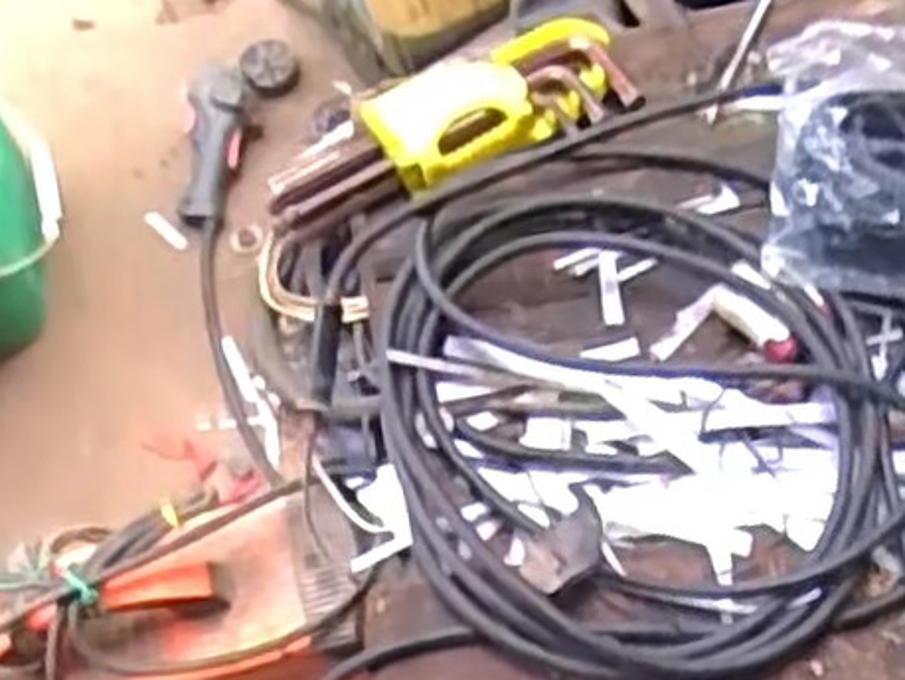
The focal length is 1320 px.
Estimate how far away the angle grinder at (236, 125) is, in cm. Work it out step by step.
Endpoints: (283, 42), (184, 227)
True span ≈ 25.3 cm
Apparent span = sqrt((283 - 184)^2 + (227 - 42)^2) = 210 px
Depth = focal length * true span / apparent span = 1320 * 25.3 / 210 = 159.0 cm
